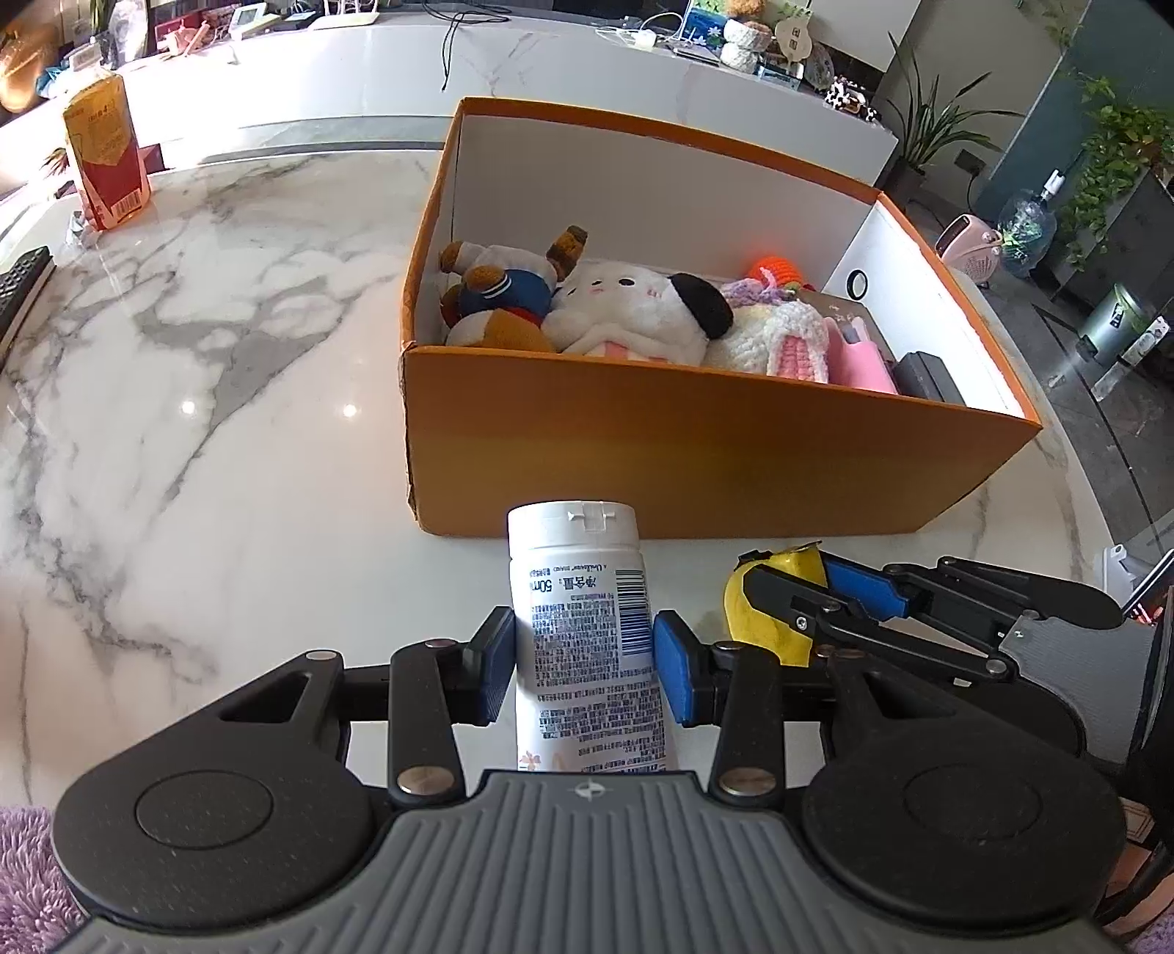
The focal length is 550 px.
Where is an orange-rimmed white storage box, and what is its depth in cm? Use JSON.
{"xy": [706, 452], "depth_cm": 19.8}
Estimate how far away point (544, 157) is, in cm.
28.6
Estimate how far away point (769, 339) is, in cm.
25.0
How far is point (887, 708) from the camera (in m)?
0.080
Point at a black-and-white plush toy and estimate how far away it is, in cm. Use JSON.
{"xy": [613, 310], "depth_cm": 24.1}
